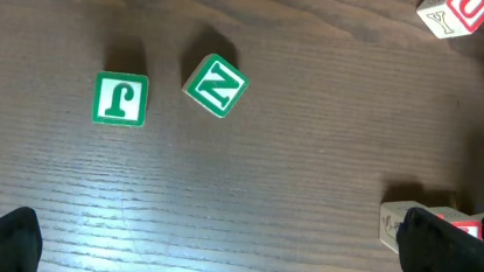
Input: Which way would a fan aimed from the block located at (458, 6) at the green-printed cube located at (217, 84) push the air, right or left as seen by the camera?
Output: left
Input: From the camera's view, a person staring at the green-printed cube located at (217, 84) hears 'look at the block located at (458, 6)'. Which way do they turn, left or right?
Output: right
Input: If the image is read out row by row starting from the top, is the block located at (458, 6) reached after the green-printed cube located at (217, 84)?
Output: no
